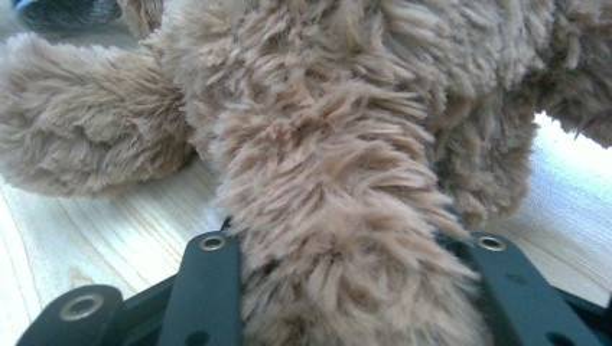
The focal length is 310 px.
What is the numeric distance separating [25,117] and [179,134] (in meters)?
0.056

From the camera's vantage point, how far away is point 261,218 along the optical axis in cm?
7.3

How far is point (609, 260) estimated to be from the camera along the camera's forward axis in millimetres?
121

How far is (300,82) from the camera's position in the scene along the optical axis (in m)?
0.076

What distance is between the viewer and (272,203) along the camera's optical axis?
7.3 centimetres

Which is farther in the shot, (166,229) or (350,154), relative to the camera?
(166,229)

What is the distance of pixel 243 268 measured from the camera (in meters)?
0.071

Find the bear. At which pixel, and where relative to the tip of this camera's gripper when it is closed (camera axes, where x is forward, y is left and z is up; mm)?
(339, 238), offset (-46, 2, -7)

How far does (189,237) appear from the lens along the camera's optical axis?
0.401 ft

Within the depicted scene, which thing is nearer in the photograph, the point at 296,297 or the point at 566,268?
the point at 296,297

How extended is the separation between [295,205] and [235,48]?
43 millimetres

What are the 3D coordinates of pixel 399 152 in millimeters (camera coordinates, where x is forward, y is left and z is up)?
(74, -22, 5)

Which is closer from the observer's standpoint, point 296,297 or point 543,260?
point 296,297

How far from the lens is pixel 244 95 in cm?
8.0

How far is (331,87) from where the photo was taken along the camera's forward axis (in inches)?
2.97

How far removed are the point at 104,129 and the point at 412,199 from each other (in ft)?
0.376

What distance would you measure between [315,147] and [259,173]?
0.049 ft

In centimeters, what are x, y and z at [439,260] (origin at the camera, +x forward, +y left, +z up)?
(6.3, -2.7, -1.8)
